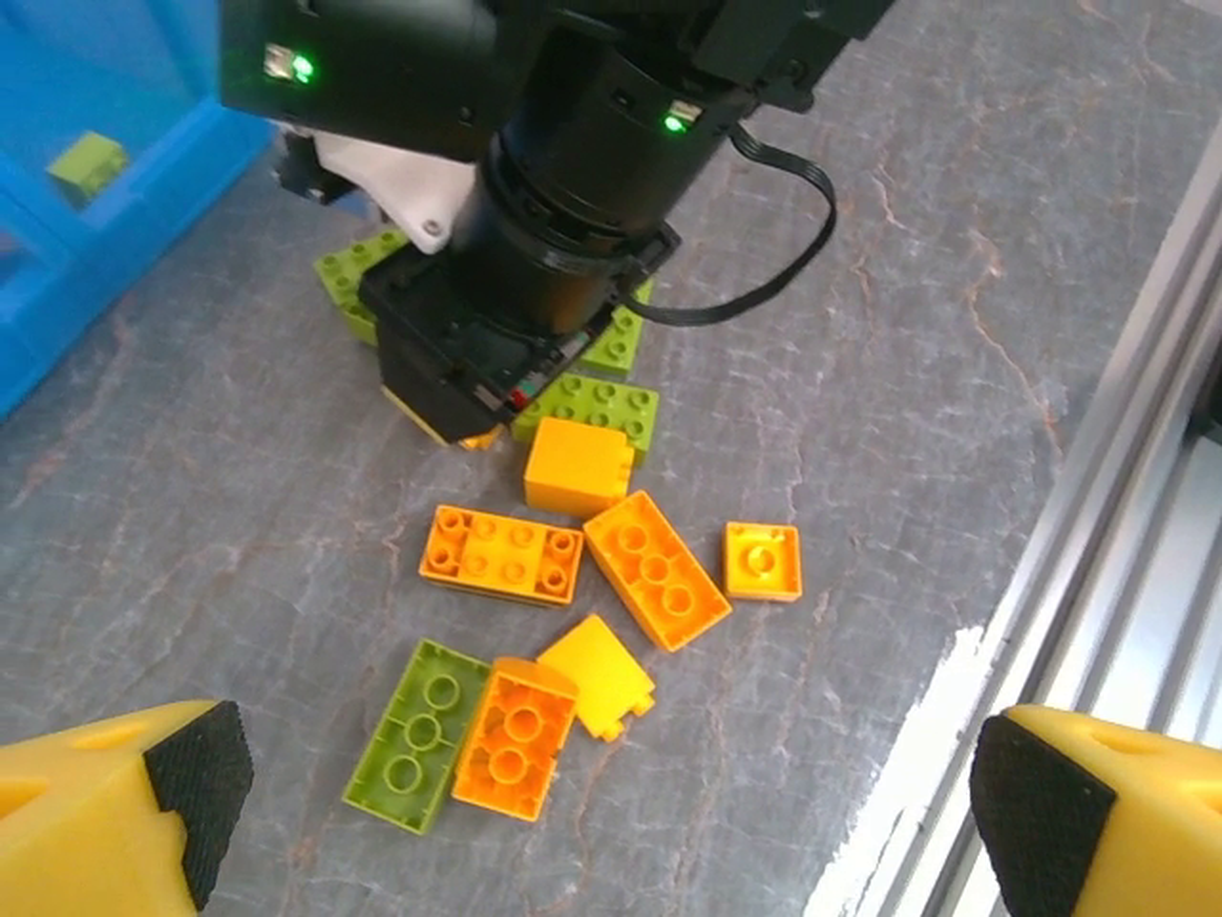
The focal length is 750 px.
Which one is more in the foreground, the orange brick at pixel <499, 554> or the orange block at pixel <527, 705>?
the orange block
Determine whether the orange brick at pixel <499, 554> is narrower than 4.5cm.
yes
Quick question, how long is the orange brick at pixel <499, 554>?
6.4cm
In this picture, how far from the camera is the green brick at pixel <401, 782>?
27.6cm
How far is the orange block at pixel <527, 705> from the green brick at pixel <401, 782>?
5.6cm
